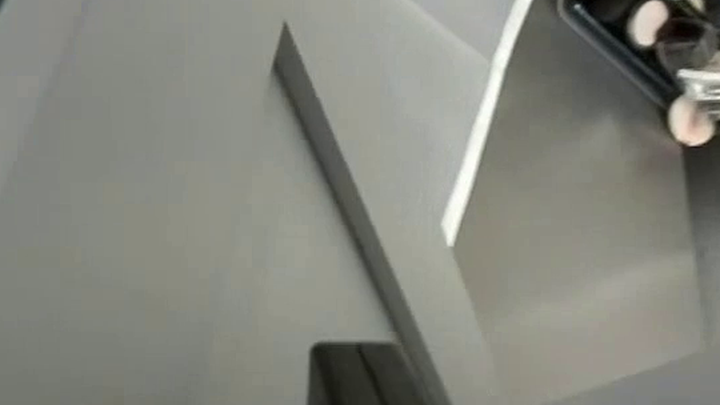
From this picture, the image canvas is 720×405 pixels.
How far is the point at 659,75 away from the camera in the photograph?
3.044ft

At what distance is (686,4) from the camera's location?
872 mm

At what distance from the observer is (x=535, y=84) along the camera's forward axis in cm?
82.0

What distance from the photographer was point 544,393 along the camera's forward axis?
0.62m

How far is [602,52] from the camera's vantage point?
919 mm

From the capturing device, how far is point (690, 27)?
0.89 metres

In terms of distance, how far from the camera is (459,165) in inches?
24.82

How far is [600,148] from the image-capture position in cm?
85.8

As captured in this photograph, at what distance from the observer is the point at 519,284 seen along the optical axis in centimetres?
65.7
